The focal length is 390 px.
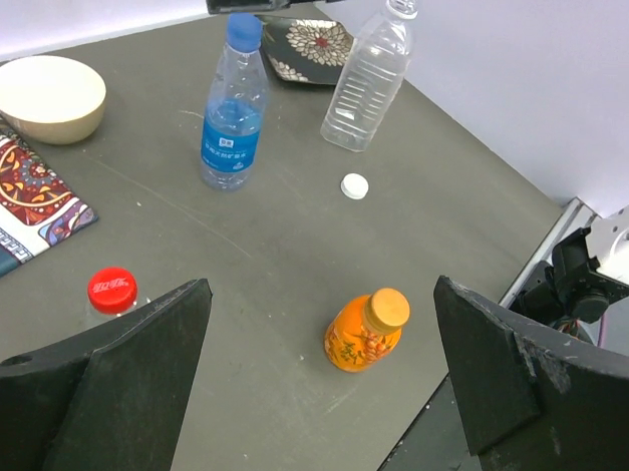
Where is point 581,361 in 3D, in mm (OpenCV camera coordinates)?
(50, 23, 72)

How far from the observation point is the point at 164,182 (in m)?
0.504

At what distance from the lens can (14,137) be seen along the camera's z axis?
1.533ft

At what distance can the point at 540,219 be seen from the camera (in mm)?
677

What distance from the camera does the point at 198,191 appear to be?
511 mm

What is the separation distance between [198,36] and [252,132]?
1.194 feet

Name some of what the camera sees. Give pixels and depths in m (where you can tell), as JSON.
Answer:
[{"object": "slim bottle", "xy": [112, 289], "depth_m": 0.258}, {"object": "uncapped wide clear bottle", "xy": [368, 81]}]

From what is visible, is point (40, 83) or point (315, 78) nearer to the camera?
point (40, 83)

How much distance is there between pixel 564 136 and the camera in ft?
2.246

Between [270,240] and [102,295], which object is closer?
[102,295]

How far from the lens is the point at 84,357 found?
7.7 cm

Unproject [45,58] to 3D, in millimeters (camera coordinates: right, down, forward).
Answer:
(-329, -217, 479)

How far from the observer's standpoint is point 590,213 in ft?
2.363

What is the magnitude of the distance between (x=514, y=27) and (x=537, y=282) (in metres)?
0.428

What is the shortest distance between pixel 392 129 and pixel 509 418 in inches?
25.83

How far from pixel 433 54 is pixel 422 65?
0.098ft

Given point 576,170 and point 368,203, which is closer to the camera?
point 368,203

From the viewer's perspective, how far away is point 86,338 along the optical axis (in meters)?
0.091
